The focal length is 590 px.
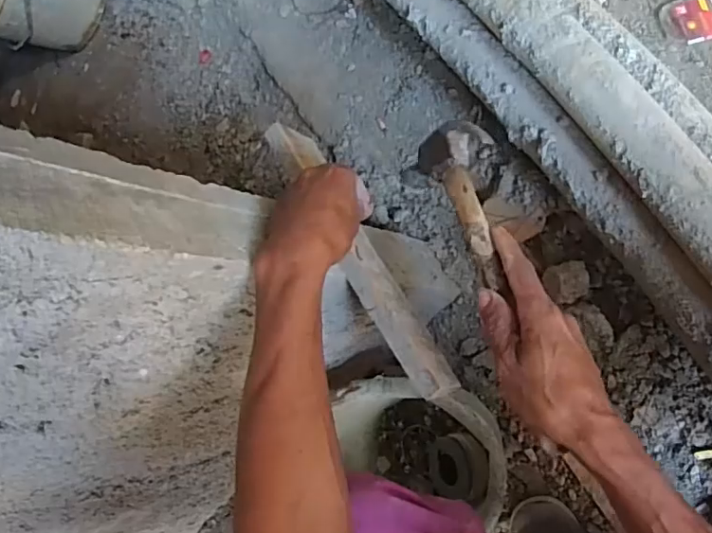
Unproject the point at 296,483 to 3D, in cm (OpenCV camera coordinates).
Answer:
(-4.1, 13.1, 33.8)

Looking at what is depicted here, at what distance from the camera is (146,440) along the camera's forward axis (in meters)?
0.563

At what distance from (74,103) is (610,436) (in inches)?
65.20

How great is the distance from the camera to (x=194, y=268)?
1.282 feet

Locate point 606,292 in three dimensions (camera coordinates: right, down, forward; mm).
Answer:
(312, 34, 682)

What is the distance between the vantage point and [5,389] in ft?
1.162

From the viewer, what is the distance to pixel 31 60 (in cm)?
177.9

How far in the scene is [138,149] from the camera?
1273mm

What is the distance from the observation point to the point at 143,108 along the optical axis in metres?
1.314

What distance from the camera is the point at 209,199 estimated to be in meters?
0.450

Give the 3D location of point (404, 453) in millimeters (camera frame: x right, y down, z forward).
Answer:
(60, 256, 771)

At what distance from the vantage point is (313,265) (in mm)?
405

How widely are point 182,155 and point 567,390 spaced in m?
1.084

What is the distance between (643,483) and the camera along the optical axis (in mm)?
303

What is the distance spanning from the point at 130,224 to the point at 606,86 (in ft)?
1.521

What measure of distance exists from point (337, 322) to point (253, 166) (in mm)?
562
